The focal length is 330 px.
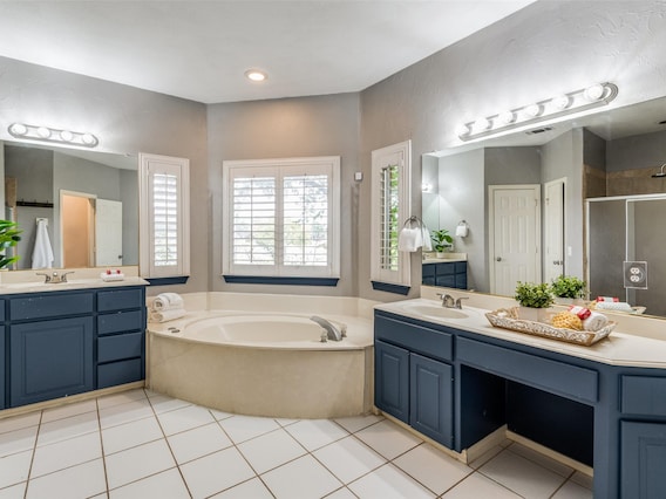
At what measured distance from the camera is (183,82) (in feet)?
10.1

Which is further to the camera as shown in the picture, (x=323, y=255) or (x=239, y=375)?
(x=323, y=255)

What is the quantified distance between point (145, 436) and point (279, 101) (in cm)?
308

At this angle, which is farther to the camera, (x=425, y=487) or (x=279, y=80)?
(x=279, y=80)

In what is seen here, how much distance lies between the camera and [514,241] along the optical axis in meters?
2.22

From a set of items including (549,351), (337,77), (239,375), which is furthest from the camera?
(337,77)

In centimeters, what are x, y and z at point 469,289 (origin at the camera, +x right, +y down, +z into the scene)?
(100, 30, 245)

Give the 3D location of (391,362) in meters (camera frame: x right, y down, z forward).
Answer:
(0.40, 0.78, 2.30)

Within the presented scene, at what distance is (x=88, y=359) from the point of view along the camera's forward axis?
2.64 metres

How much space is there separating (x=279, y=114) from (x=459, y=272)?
233 cm

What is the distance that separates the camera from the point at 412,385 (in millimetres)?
2160

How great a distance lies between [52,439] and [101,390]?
0.59 metres

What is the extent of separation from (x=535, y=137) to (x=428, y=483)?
2.11 metres

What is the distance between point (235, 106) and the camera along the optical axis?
350cm

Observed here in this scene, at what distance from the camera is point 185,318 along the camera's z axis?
3203 mm

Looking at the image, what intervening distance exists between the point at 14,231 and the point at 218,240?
63.5 inches

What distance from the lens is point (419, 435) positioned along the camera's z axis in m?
2.18

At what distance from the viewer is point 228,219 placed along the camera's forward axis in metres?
3.51

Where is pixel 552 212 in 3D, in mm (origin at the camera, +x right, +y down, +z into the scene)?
(1332, -223, 2045)

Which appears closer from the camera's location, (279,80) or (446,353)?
(446,353)

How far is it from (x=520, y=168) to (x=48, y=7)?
10.5ft

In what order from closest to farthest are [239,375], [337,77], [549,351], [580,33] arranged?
[549,351] → [580,33] → [239,375] → [337,77]

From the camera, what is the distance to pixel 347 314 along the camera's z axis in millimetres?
3303
